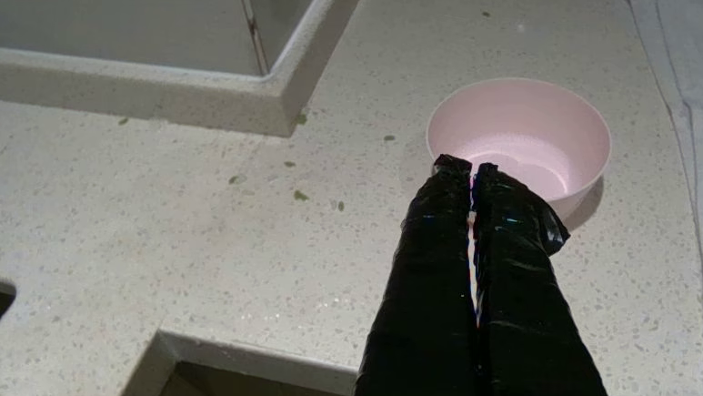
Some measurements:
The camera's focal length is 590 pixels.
[request] Guess how far pixel (337, 12) is from the lens. I need it in m. A rough figure will do.
[reply] 0.53 meters
[request] Estimate the distance from the camera to pixel (155, 203). I need it in m. A rough figure will do.
[reply] 0.42 meters
[request] what is distance of pixel (110, 102) to the camera
I need it in m. A rough figure will do.
[reply] 0.48 meters
[request] How far is pixel (453, 79) from me, looking through this camera (m)? A rough figure will do.
[reply] 0.48 meters
[request] Tell me whether pixel (295, 300) is closer to the camera than pixel (632, 392). Return a boolean.
[reply] false
[request] What is the Euclidean distance between pixel (119, 276) and pixel (632, 392) (m)? A rough figure will do.
[reply] 0.31 meters
